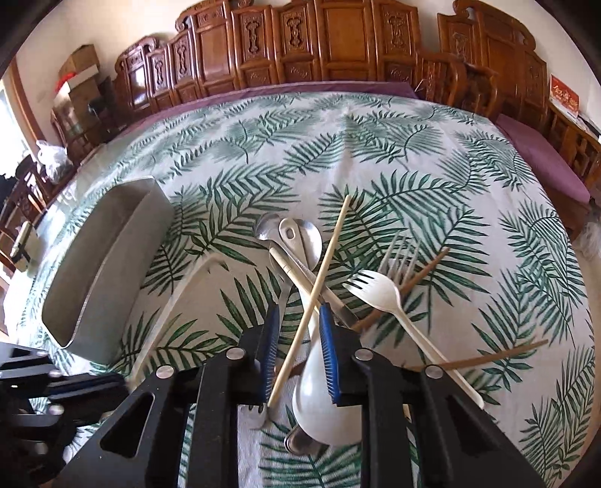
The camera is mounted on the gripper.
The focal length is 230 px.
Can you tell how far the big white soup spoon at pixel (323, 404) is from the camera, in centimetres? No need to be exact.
10 centimetres.
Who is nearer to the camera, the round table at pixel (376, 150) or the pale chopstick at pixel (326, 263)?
The pale chopstick.
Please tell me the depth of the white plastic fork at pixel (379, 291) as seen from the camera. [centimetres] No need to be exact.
15 centimetres.
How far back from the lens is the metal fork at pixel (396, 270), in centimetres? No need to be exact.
17 centimetres.
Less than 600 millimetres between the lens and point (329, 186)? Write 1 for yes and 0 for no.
1
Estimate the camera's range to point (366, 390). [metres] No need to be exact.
0.06 metres.
